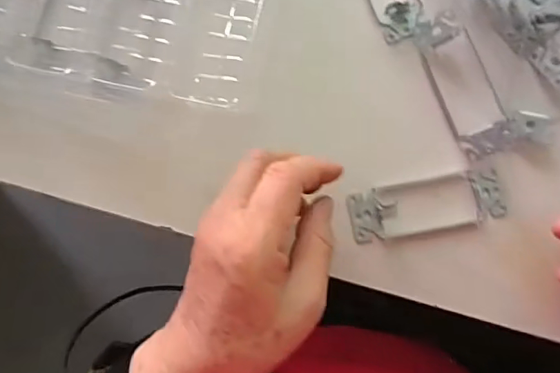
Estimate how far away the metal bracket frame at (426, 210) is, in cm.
33.0
